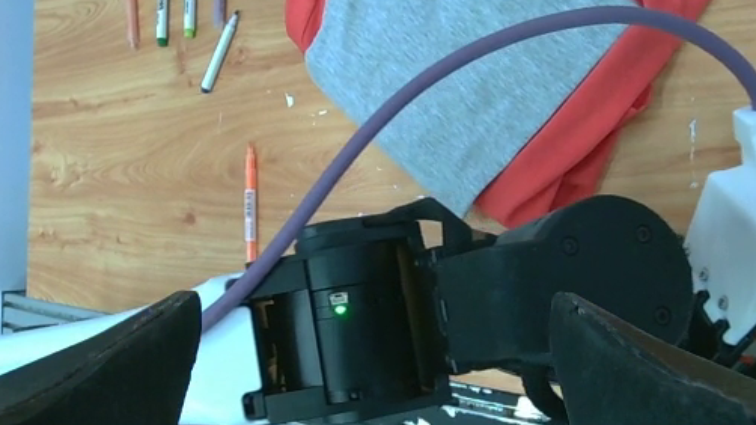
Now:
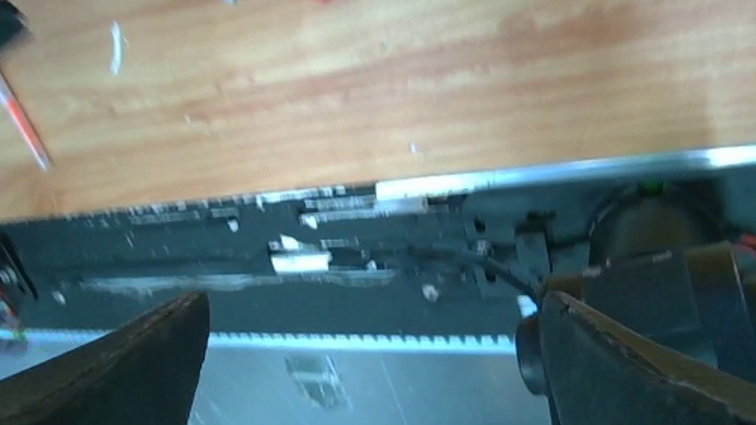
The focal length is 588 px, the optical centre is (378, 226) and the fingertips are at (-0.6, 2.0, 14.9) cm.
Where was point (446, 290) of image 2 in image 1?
out of view
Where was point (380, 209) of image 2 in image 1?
[515, 419]
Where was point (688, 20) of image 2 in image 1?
out of view
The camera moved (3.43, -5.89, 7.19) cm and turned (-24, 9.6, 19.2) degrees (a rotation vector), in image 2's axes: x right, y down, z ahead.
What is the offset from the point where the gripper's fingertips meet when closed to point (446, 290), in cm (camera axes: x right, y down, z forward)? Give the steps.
In image 1: out of view, so can't triangulate
Estimated depth ~ 37.2 cm
Right of the camera = (x - centre x) * depth / focal length = (446 - 378) * 37.2 / 588 = 4.3 cm
Down from the camera = (y - centre y) * depth / focal length = (290 - 226) * 37.2 / 588 = 4.0 cm
Offset = (right, down, depth) - fingertips = (4.3, 4.0, 37.2) - (-0.6, 2.0, 14.9) = (4.9, 2.0, 22.3) cm
If I closed now, would that point be between the fingertips? no
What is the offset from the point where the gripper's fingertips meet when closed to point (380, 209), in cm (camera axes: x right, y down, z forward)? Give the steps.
In image 1: (515, 419)
Lens distortion: small
Corrected for the turn = (515, 419) rotated by (24, -9.6, -19.2) degrees = (424, 132)
Disparity in y = 132 - 209 = -77 px
Pixels from centre = 132 - 226 = -94 px
Depth = (focal length * move down - pixels from centre * move ahead) / disparity = (588 * (-5.89) - (-94) * 7.19) / (-77) = (-3463.32 - (-675.86)) / (-77) = -2787.46 / (-77) = 36.2 cm
Right of the camera = (x - centre x) * depth / focal length = (380 - 378) * 36.2 / 588 = 0.1 cm
Down from the camera = (y - centre y) * depth / focal length = (209 - 226) * 36.2 / 588 = -1.0 cm
Offset = (right, down, depth) - fingertips = (0.1, -1.0, 36.2) - (-0.6, 2.0, 14.9) = (0.7, -3.0, 21.3) cm
If I closed now, would that point be between the fingertips? no
